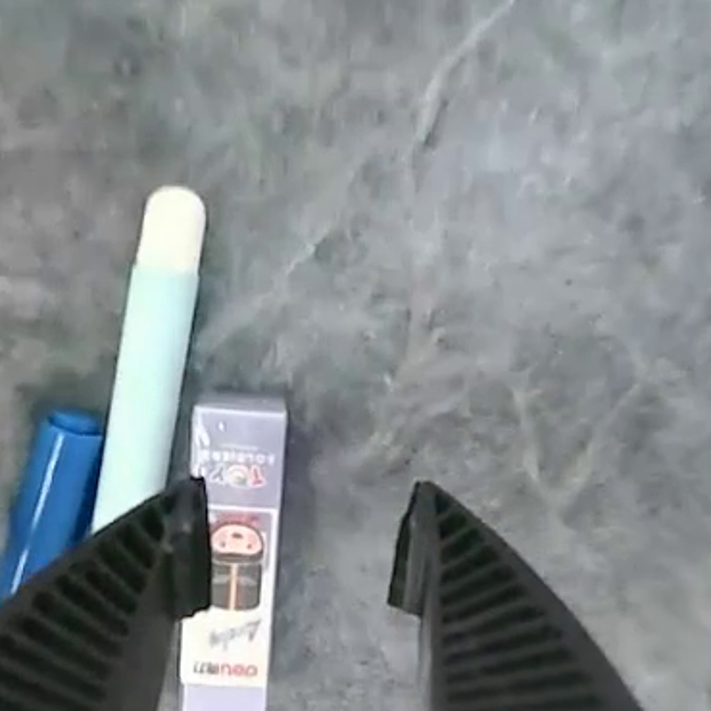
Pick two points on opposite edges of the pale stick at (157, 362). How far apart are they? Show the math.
Actual size ≈ 1.2 cm
Opposite edges: (118, 357), (185, 367)
Apparent size = sqrt((185 - 118)^2 + (367 - 357)^2) = 68 px
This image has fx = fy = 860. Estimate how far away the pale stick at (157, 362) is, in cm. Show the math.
Distance from the camera = focal length * actual size / apparent size = 860 * 1.2 / 68 = 15.2 cm
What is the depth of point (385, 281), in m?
0.159
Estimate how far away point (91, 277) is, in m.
0.159
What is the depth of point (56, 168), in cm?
15.7
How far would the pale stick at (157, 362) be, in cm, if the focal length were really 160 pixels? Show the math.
Distance from the camera = focal length * actual size / apparent size = 160 * 1.2 / 68 = 2.8 cm
